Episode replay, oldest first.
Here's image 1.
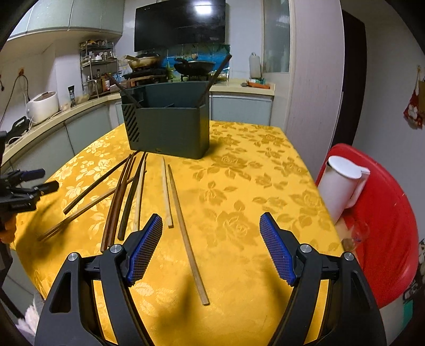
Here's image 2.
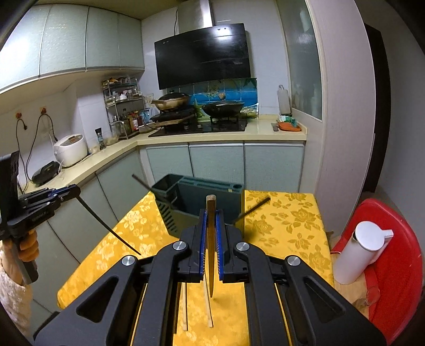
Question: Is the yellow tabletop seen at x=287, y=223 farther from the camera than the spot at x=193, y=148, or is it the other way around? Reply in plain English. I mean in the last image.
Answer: The more distant is the spot at x=193, y=148.

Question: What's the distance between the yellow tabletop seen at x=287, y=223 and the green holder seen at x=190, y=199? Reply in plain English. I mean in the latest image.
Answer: Close to 11.2 inches.

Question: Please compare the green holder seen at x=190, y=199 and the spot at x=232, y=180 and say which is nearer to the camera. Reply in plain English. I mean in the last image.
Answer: The green holder seen at x=190, y=199 is in front.

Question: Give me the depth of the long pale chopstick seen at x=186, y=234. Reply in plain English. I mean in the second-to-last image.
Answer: About 7.7 inches from the camera.

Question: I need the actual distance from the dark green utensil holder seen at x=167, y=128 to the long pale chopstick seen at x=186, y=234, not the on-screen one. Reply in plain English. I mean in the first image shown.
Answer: Straight line: 9.0 inches.

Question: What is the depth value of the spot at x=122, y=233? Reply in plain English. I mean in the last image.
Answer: 17.9 inches.

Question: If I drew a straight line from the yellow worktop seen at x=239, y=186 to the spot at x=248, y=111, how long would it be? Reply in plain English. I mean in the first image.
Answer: It's about 32.6 inches.

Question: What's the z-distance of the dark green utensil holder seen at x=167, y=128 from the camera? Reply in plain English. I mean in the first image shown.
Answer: The depth is 13.0 inches.

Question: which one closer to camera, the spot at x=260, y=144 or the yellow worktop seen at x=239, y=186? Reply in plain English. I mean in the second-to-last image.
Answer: Going with the yellow worktop seen at x=239, y=186.

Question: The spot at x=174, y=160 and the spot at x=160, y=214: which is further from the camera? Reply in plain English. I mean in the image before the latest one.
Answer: My answer is the spot at x=174, y=160.

